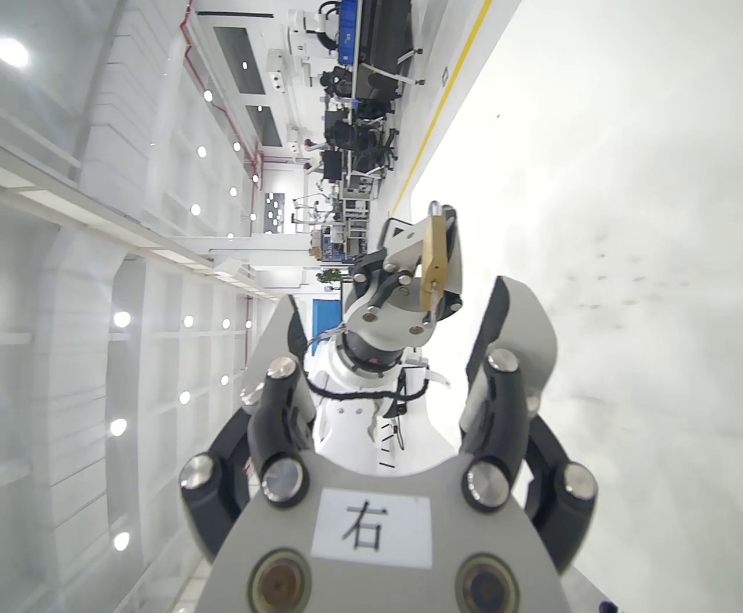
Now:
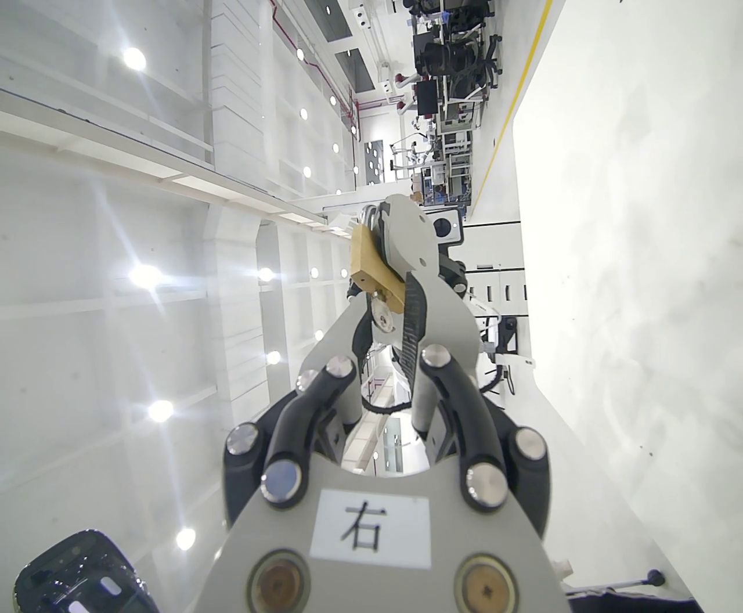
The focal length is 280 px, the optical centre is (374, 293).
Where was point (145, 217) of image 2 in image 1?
out of view
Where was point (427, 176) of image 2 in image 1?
[327, 234]
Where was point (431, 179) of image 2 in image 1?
[330, 237]
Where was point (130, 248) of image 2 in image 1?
out of view
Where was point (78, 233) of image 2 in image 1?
out of view
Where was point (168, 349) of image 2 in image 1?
out of view
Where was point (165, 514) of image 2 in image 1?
out of view
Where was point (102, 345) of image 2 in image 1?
out of view
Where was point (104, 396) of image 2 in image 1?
out of view
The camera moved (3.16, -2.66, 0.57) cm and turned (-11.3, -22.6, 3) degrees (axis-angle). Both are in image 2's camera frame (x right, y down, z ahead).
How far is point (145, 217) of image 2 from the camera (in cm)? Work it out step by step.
Same point in image 1: out of view, so can't triangulate
Estimated depth: about 316.1 cm
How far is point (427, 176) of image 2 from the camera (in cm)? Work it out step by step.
Same point in image 1: (327, 234)
Lens distortion: small
Corrected for the turn = (327, 234) rotated by (11.3, 22.6, -3) degrees = (435, 171)
Disparity in x = 435 - 427 = 8 px, too small to triangulate
Estimated depth: about 617.5 cm
